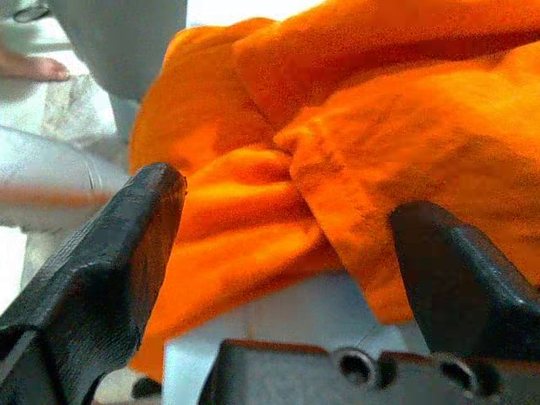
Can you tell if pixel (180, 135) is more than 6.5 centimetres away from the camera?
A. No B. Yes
B.
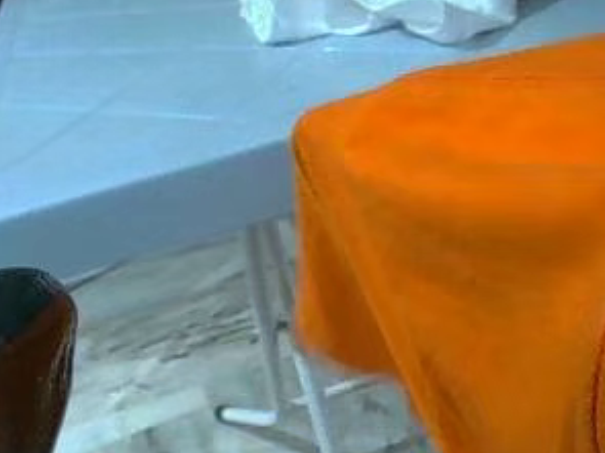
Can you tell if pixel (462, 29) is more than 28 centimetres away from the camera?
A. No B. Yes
B.
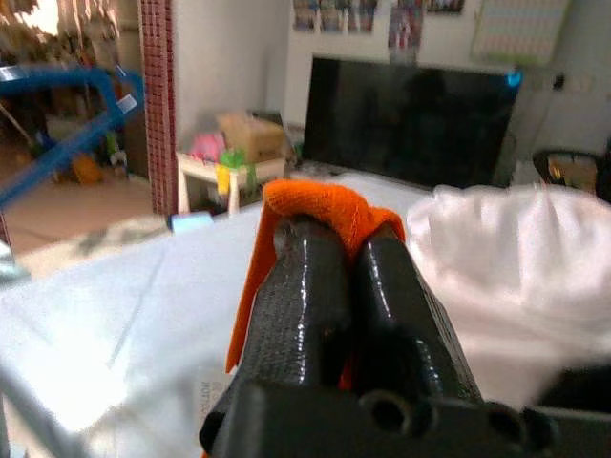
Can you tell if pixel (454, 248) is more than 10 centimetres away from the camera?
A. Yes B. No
A.
